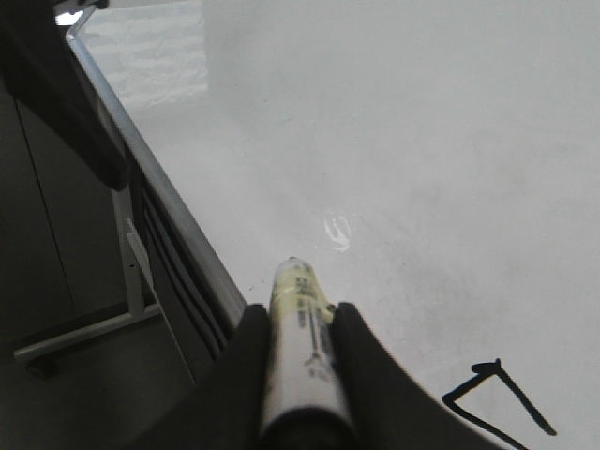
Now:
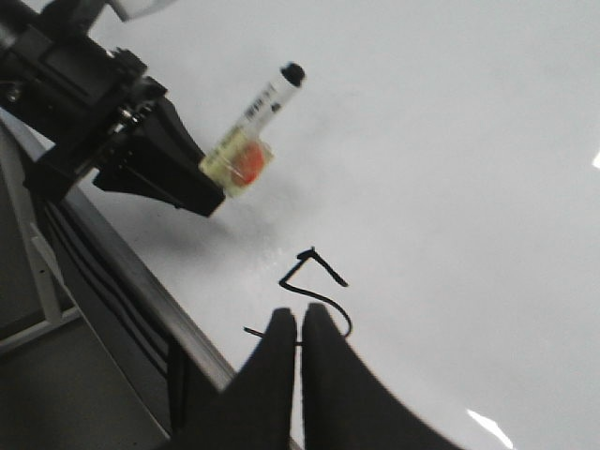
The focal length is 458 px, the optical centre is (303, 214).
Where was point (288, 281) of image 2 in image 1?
[456, 400]
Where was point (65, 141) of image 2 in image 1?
moved
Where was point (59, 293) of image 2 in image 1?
[145, 288]
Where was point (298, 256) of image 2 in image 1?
[474, 368]
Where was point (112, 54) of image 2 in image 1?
moved
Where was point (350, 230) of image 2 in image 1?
[563, 349]
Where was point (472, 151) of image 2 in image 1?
out of view
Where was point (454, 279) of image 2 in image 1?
out of view
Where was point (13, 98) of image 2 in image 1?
moved
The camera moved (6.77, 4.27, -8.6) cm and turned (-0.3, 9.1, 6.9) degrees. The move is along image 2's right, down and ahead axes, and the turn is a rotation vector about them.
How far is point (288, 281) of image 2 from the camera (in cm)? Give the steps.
Same point in image 1: (456, 400)
Lens distortion: small
Corrected for the turn = (456, 400) rotated by (0.3, -9.1, -6.9) degrees = (398, 375)
Parallax in x = 398 - 288 = 110 px
Pixels from centre = 398 - 303 = 95 px
Depth = (focal length * move right - pixels from centre * move ahead) / parallax = (458 * 6.77 - 95 * (-8.6)) / 110 = (3100.66 - (-817)) / 110 = 3917.66 / 110 = 35.6 cm
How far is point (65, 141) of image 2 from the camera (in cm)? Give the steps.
Same point in image 1: it moved, so can't triangulate
Depth ~ 23.7 cm
